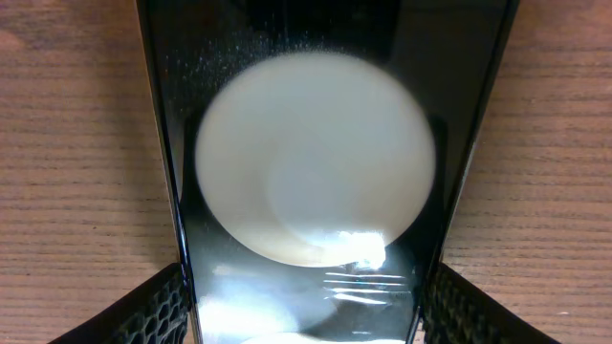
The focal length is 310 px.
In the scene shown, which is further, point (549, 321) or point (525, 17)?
point (549, 321)

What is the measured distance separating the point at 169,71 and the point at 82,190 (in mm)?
45

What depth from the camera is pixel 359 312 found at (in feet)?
0.312

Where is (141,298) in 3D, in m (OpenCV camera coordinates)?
(-0.039, 0.029, 0.071)

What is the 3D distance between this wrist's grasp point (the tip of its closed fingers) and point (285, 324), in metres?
0.016

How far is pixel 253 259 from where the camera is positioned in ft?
0.288

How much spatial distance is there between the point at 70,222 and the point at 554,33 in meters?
0.131

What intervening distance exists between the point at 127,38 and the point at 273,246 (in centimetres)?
6.0

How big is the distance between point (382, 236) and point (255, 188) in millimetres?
36

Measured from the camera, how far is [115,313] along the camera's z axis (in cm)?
6.4

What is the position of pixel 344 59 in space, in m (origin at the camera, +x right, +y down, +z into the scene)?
(0.008, -0.024, 0.065)

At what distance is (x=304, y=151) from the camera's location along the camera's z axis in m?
0.073

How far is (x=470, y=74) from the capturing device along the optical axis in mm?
67

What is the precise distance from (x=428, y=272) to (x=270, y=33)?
0.076 metres

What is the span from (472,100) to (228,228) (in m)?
0.068

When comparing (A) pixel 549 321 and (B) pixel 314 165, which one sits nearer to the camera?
(B) pixel 314 165

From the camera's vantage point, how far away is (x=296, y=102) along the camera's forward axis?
0.068 metres

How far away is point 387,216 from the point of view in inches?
3.16

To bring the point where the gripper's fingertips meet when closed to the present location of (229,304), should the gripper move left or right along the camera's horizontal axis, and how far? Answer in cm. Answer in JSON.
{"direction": "left", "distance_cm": 2.3}

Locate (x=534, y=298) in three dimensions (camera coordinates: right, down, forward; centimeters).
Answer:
(7.2, 4.0, 9.8)

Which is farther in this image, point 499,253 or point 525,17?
point 499,253

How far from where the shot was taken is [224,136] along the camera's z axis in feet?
0.237

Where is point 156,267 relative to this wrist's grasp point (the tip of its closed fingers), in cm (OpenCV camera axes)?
(-4.6, -0.4, 0.0)

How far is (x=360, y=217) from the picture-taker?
0.262 ft
